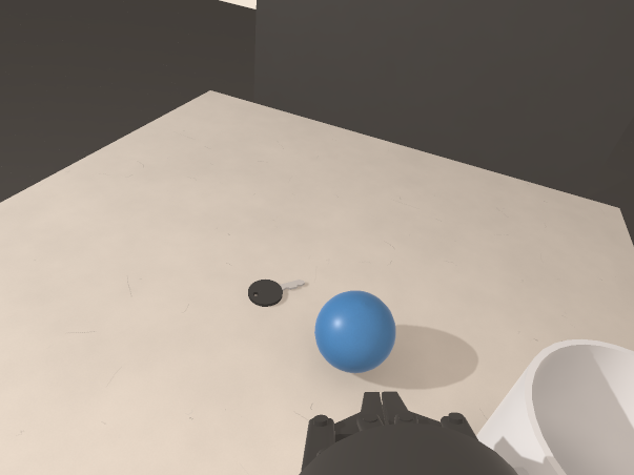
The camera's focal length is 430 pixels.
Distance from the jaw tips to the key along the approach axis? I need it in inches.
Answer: 6.7 inches.
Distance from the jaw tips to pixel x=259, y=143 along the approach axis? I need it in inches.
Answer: 14.5 inches.
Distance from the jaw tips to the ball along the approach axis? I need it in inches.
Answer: 3.8 inches.
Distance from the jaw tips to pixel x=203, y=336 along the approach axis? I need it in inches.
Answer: 5.1 inches.
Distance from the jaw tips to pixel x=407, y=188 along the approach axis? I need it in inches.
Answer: 13.3 inches.
